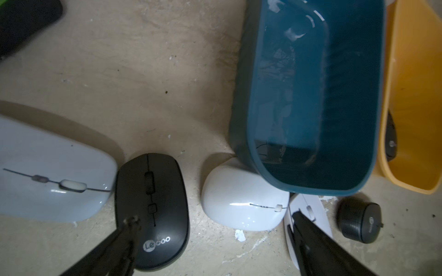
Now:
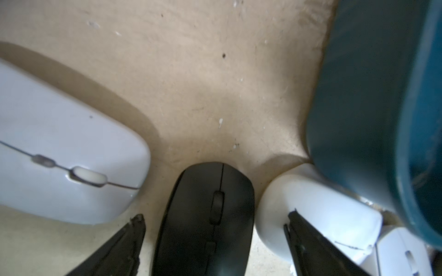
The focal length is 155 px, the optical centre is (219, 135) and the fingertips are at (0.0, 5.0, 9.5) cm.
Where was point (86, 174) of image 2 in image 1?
[71, 184]
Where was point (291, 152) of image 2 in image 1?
[223, 151]
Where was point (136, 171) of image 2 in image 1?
[106, 178]
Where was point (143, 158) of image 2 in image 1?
[111, 169]
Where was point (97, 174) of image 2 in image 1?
[79, 183]
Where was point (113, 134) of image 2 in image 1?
[88, 155]
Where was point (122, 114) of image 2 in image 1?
[93, 140]
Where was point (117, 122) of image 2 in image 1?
[89, 146]
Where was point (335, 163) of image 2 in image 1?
[245, 154]
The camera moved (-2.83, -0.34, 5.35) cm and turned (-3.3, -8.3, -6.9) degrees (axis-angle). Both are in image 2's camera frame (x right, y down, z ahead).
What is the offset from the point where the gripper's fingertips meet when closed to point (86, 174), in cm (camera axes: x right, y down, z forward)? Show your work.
Same point in image 1: (71, 184)
Lens distortion: small
With the camera's turn undone = (71, 184) rotated by (3.3, 8.3, 6.9) degrees = (107, 155)
Disparity in x = 107 − 86 = 21 px
Pixels from centre = 107 − 219 = -112 px
Depth = (focal length × move right − pixels from centre × move ahead) / disparity = (155 × (-2.83) − (-112) × 5.35) / 21 = (-438.65 − (-599.2)) / 21 = 160.55 / 21 = 7.6 cm
Right of the camera = (x − centre x) × depth / focal length = (86 − 219) × 7.6 / 155 = -6.5 cm
Down from the camera = (y − centre y) × depth / focal length = (174 − 135) × 7.6 / 155 = 1.9 cm
Offset = (right, down, depth) − fingertips = (-6.5, 1.9, 7.6) − (0.0, 5.0, 9.5) = (-6.5, -3.1, -1.9) cm
Between the fingers? no
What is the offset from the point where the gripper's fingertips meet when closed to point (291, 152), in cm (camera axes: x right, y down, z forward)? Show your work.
Same point in image 1: (223, 151)
Lens distortion: small
With the camera's turn undone = (223, 151) rotated by (3.3, 8.3, 6.9) degrees = (244, 144)
Disparity in x = 244 − 291 = -47 px
Pixels from centre = 244 − 219 = 25 px
Depth = (focal length × move right − pixels from centre × move ahead) / disparity = (155 × (-2.83) − 25 × 5.35) / (-47) = (-438.65 − 133.75) / (-47) = -572.4 / (-47) = 12.2 cm
Right of the camera = (x − centre x) × depth / focal length = (291 − 219) × 12.2 / 155 = 5.7 cm
Down from the camera = (y − centre y) × depth / focal length = (152 − 135) × 12.2 / 155 = 1.3 cm
Offset = (right, down, depth) − fingertips = (5.7, 1.3, 12.2) − (0.0, 5.0, 9.5) = (5.7, -3.7, 2.7) cm
Between the fingers? no
